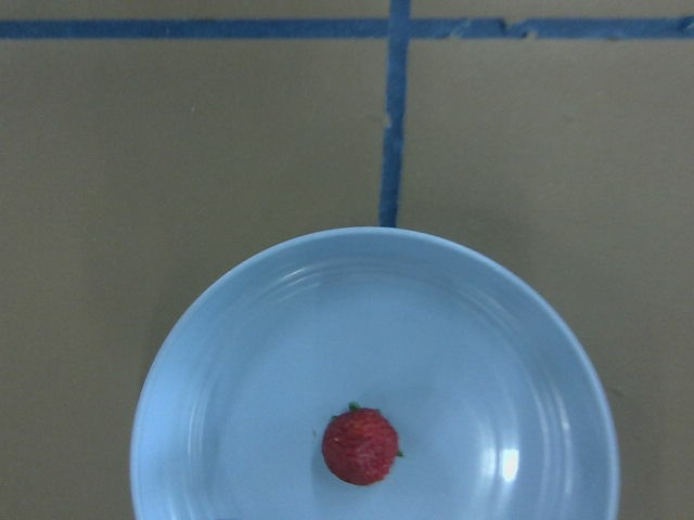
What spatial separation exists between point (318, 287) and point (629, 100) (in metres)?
0.164

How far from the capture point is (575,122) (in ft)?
0.748

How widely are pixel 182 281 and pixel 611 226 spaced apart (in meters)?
0.200

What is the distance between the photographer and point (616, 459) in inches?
7.82

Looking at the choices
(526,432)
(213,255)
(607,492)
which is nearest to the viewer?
(607,492)

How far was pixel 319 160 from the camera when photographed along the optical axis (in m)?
0.238

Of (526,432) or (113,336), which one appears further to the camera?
(113,336)

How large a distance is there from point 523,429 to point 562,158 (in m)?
0.123

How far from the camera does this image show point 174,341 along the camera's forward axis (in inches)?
8.58

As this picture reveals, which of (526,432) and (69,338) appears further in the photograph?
(69,338)

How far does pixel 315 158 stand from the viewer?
0.783 feet

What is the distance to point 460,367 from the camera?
0.225 m

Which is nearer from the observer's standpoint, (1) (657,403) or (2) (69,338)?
(1) (657,403)

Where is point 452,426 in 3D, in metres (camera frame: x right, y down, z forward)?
(0.047, 0.076, 0.225)

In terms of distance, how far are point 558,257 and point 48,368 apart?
0.821 feet

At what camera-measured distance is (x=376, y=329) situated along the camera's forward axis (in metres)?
0.229

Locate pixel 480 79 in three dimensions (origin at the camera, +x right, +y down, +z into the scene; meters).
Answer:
(0.061, -0.083, 0.233)

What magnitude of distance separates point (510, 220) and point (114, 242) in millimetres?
190

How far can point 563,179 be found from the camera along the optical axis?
8.96 inches

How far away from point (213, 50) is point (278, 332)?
140mm

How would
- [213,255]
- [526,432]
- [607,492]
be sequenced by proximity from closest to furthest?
1. [607,492]
2. [526,432]
3. [213,255]

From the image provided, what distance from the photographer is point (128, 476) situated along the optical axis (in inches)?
9.49

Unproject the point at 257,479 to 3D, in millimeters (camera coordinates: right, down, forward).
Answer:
(-42, 102, 231)
